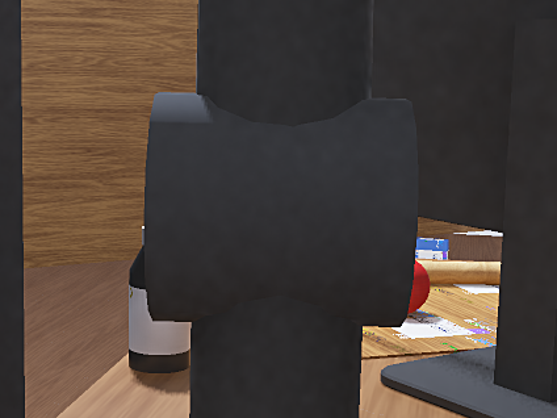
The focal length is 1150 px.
Prompt: Tell me which of the point at (490, 284) and the point at (184, 239) is more distant from the lens. Answer in JSON.
Response: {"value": "point at (490, 284)"}

Prompt: What is the distance between the point at (184, 239) and the point at (510, 228), measured point to point in mm? Answer in JSON.
Response: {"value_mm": 408}

Prompt: closer one? the point at (485, 413) / the point at (329, 385)
Answer in JSON.
Response: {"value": "point at (329, 385)"}

Prompt: The point at (510, 228): more than 400 mm from the lens or not? Answer in JSON.
Response: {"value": true}

